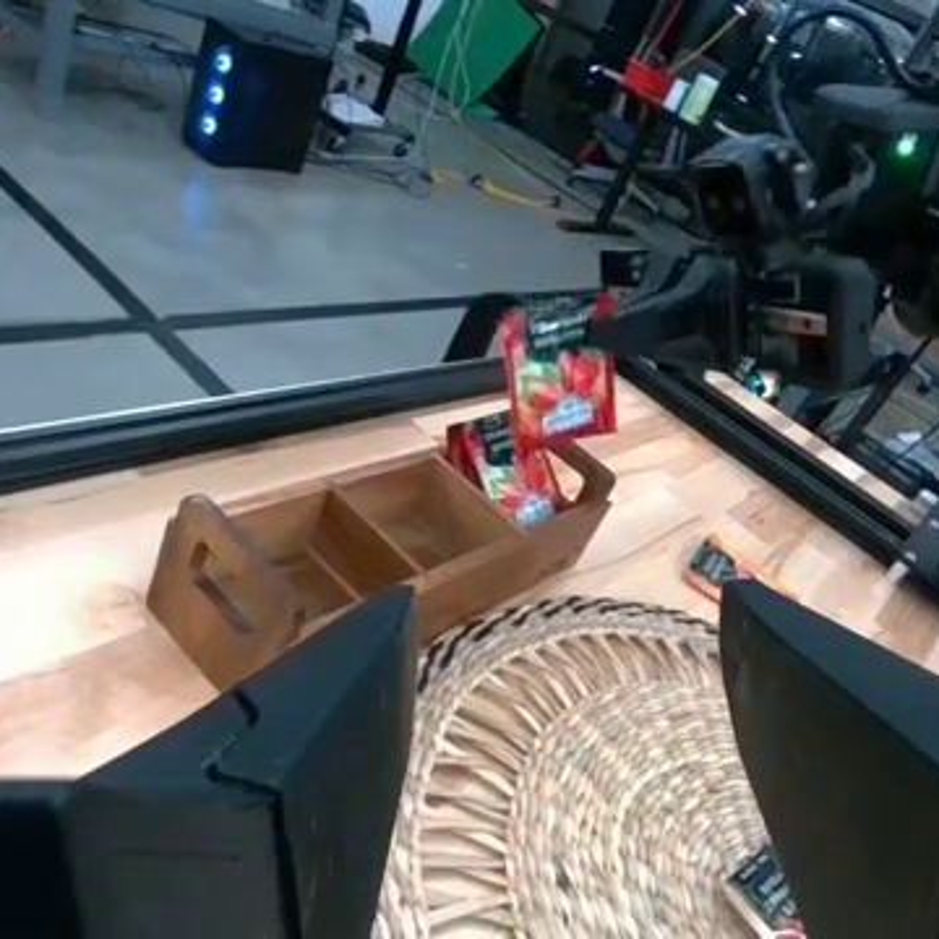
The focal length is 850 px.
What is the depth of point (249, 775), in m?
0.06
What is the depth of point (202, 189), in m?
3.09
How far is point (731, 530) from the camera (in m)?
0.63
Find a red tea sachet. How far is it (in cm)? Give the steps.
Pixel: (559, 374)
Edge pixels: (554, 300), (571, 437)
Span in the image = √((571 − 554)² + (437 − 300)²) = 138 px
Actual span ≈ 6.9 cm
Distance = focal length × actual span / span in the image = 850 × 6.9 / 138 = 42.5 cm
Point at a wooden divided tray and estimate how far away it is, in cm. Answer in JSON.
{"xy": [269, 564], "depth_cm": 31.4}
